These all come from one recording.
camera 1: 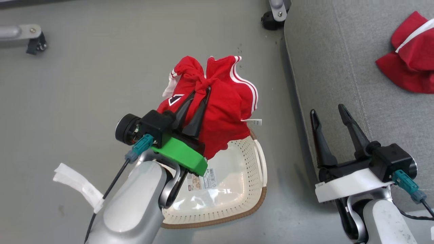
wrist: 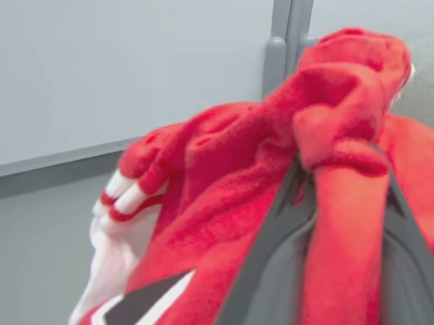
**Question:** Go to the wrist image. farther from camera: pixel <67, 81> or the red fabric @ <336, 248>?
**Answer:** pixel <67, 81>

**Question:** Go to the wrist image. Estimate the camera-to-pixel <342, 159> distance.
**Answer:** 7.3 cm

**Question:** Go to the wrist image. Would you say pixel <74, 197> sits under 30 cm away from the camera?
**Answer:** no

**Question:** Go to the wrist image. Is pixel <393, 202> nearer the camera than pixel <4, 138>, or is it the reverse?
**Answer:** pixel <393, 202>

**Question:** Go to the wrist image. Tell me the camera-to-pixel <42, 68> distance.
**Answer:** 60.9 cm

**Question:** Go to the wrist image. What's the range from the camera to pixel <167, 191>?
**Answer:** 11.7 cm

